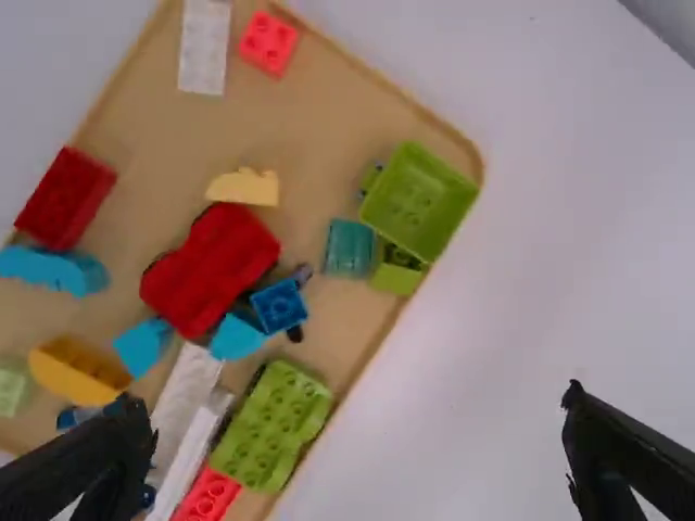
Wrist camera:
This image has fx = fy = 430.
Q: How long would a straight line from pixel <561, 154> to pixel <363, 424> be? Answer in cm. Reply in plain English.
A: Roughly 27.3 centimetres.
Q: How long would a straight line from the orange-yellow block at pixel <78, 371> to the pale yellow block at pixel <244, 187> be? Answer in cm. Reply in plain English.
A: Roughly 16.8 centimetres.
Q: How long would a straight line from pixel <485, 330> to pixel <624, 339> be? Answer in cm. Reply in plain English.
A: Roughly 12.5 centimetres.
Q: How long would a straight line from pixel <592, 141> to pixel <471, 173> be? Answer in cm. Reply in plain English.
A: Roughly 10.8 centimetres.
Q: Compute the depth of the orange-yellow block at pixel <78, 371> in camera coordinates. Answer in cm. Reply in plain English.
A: About 28.3 centimetres.
